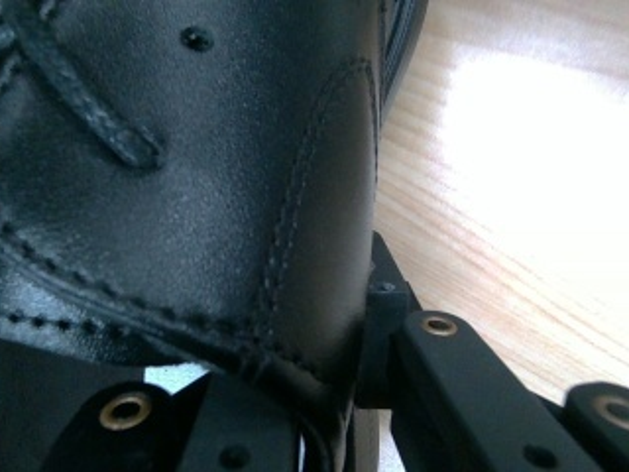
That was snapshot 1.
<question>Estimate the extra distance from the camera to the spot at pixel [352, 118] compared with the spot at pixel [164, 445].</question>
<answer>0.026 m</answer>
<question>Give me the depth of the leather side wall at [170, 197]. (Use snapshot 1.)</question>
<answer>0.060 m</answer>
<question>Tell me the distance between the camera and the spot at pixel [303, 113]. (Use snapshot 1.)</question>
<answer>0.072 m</answer>
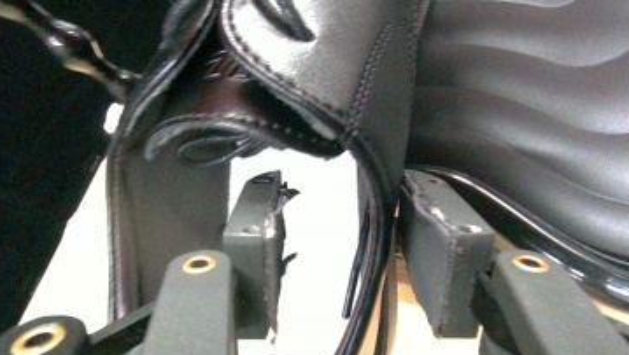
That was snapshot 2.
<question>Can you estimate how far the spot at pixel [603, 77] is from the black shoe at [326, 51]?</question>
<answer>0.127 m</answer>
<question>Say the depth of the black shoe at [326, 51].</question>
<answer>0.080 m</answer>
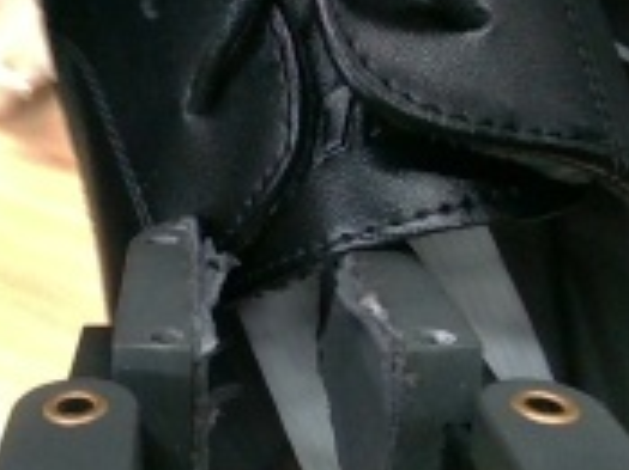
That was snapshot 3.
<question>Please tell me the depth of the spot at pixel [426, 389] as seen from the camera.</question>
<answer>0.078 m</answer>
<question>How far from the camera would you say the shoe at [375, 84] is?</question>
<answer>0.096 m</answer>
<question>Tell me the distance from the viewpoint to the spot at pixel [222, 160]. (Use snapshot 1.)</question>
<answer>0.064 m</answer>
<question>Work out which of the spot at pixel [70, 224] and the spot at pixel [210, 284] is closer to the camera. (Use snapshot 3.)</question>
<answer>the spot at pixel [210, 284]</answer>
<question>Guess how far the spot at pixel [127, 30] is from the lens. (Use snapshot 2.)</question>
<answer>1.116 m</answer>
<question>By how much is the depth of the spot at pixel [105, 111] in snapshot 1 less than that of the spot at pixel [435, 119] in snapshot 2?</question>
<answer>0.119 m</answer>
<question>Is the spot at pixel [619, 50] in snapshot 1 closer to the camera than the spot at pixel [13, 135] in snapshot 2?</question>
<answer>yes</answer>
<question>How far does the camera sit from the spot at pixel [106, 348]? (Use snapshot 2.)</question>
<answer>0.065 m</answer>
